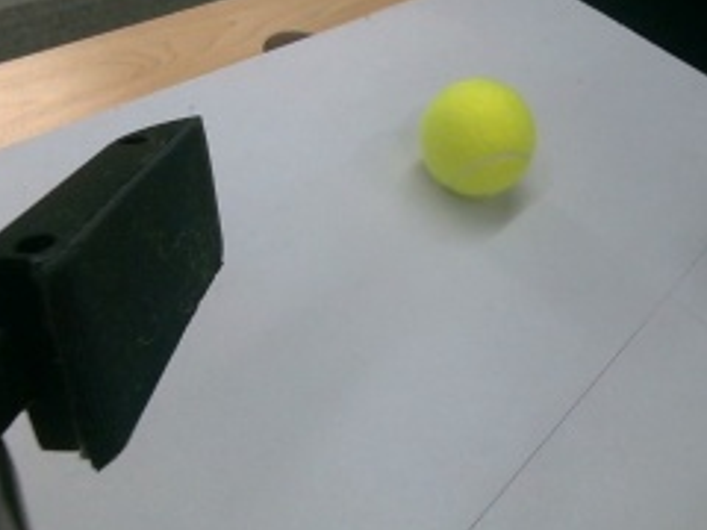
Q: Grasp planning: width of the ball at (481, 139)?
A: About 6.3cm.
